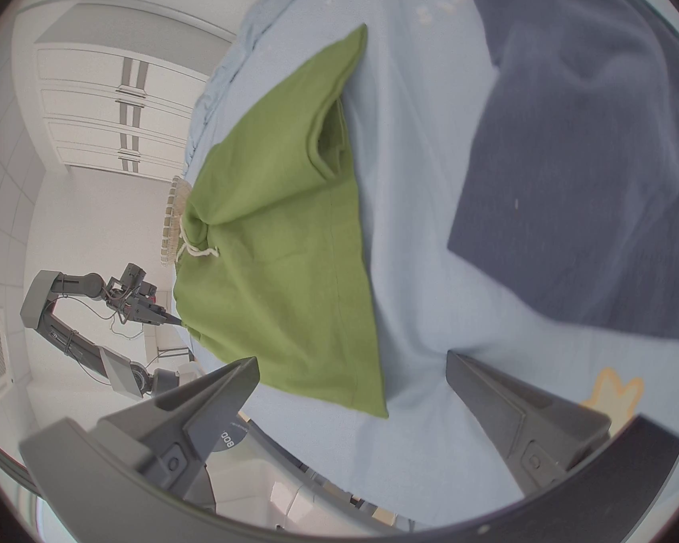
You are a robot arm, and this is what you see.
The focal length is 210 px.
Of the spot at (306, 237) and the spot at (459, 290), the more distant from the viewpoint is the spot at (306, 237).
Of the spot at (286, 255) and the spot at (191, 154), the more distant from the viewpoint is the spot at (191, 154).
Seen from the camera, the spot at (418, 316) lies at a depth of 8.9cm.
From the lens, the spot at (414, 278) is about 9.1cm away.
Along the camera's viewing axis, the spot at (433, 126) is 8.1cm out.
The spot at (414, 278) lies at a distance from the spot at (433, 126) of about 7.5cm.
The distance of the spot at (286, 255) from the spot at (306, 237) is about 2.5cm.
